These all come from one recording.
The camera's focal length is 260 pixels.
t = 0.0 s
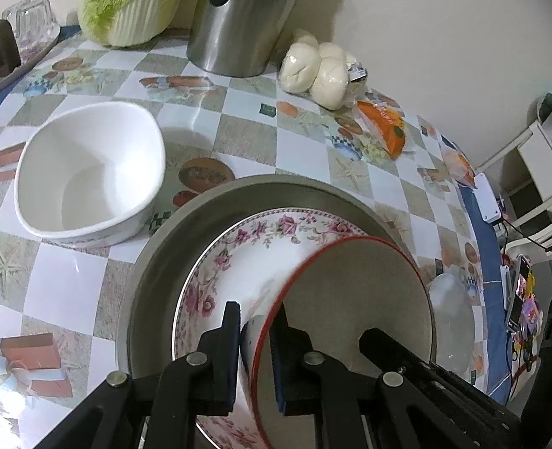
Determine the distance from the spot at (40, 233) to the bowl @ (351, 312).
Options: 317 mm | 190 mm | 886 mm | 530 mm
190 mm

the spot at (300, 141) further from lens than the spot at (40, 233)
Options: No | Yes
Yes

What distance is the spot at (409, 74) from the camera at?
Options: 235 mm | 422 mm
422 mm

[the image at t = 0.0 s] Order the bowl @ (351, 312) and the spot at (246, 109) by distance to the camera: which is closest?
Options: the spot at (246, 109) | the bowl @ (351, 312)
the bowl @ (351, 312)

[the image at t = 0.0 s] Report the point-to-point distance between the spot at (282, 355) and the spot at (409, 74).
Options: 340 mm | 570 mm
570 mm

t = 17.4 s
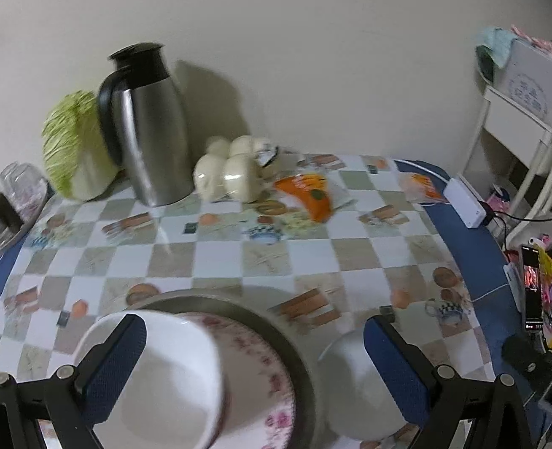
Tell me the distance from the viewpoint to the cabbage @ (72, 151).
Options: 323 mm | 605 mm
323 mm

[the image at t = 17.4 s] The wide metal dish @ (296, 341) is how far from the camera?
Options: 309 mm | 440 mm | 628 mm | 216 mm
216 mm

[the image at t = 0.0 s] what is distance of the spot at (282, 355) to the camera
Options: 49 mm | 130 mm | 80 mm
80 mm

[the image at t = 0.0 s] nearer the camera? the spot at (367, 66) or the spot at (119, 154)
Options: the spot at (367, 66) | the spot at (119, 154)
the spot at (119, 154)

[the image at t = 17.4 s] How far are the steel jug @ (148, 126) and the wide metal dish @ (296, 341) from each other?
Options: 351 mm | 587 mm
351 mm

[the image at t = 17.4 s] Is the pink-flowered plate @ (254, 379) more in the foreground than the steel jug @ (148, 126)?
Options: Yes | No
Yes

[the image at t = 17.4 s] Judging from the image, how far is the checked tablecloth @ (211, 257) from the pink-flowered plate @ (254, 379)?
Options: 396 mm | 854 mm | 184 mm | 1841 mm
184 mm

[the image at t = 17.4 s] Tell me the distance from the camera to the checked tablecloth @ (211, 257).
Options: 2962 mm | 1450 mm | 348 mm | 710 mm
348 mm

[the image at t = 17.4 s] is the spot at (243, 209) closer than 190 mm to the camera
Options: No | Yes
No

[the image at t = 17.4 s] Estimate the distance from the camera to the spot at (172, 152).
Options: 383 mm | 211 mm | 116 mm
383 mm

